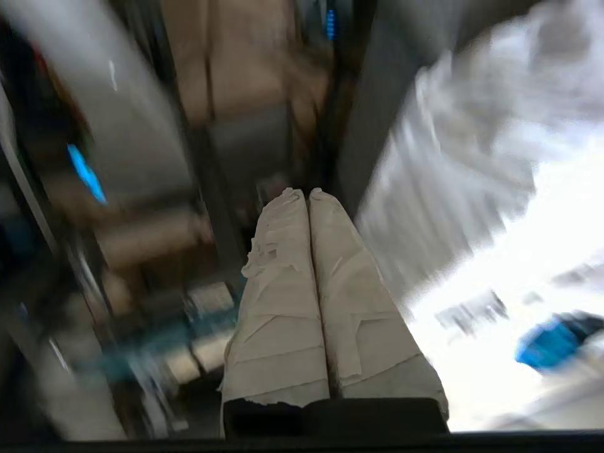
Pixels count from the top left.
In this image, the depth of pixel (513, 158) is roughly 549 millimeters.
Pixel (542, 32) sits 585 millimeters from the camera.
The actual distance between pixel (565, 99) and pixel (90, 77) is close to 613 millimeters.
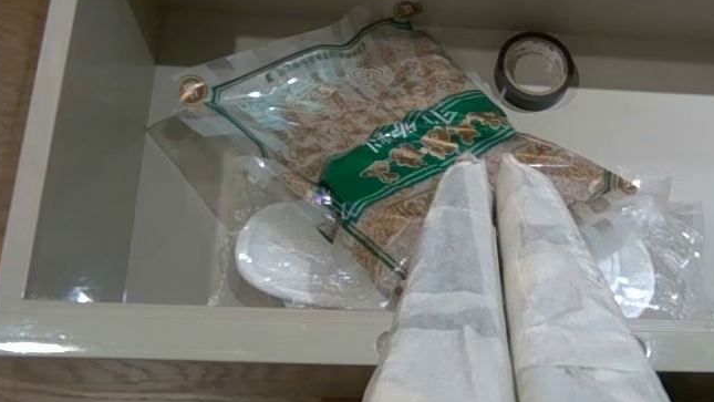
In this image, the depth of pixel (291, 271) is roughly 487 millimeters.
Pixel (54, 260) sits 421 millimeters from the camera.
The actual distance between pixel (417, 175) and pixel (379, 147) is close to 36 millimeters.
